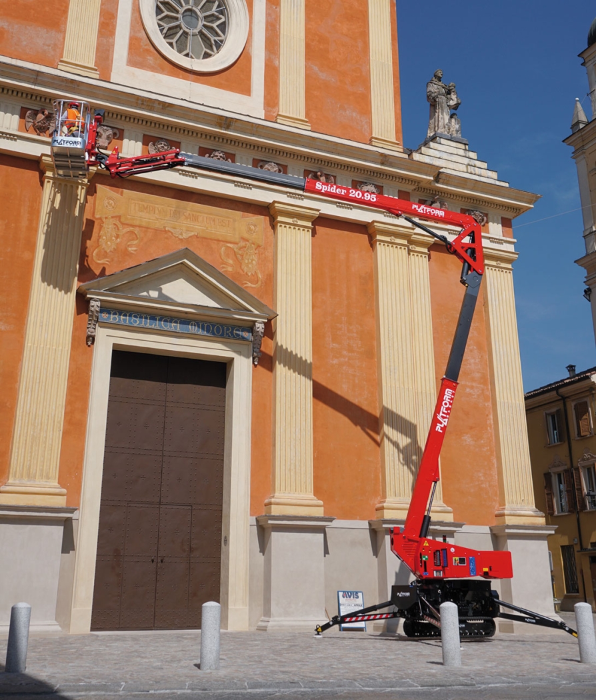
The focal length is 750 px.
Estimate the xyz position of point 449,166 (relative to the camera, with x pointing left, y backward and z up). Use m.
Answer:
(-3.69, -18.23, 4.47)

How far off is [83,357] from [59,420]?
1297 mm

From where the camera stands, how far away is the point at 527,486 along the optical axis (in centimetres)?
1672

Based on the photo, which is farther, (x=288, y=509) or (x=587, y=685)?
(x=288, y=509)

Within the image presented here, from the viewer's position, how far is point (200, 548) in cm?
1409

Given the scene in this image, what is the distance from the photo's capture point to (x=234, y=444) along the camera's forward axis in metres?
14.5

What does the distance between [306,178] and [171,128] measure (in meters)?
2.97

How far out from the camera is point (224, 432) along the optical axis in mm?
14867

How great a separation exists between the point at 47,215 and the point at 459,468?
10.0 meters

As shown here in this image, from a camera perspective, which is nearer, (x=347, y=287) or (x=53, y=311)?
(x=53, y=311)

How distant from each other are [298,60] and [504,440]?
32.8ft

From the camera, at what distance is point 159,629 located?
13.3m

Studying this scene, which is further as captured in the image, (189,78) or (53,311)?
(189,78)

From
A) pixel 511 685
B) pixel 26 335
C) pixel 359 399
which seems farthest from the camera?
pixel 359 399

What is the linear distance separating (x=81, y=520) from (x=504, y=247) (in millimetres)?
11813

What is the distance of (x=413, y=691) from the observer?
7.37m

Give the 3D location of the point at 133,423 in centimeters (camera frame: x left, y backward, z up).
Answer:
(313, -1420, -138)

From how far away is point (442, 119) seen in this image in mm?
19062

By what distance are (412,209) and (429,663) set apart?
348 inches

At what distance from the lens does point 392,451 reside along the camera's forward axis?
1554 centimetres

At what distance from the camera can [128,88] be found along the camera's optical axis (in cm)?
1516

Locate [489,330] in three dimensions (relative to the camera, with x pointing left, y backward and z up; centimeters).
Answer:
(-455, -1783, 47)

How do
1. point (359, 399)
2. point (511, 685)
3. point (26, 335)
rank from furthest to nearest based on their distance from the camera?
point (359, 399), point (26, 335), point (511, 685)
